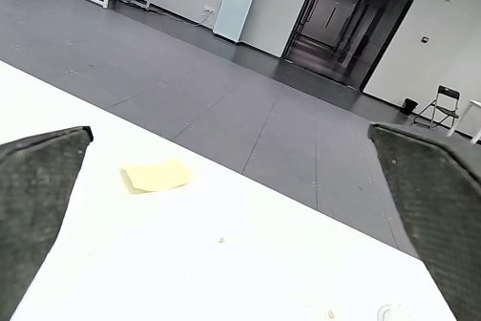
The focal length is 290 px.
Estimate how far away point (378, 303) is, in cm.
31.9
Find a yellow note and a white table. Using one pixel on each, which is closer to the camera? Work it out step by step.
Yellow note: pixel (158, 175), depth ≈ 38.1 cm
White table: pixel (235, 268), depth ≈ 29.7 cm
Comparison: 29.7 < 38.1
Closer to the camera: white table
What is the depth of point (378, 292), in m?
0.332
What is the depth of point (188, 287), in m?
0.264
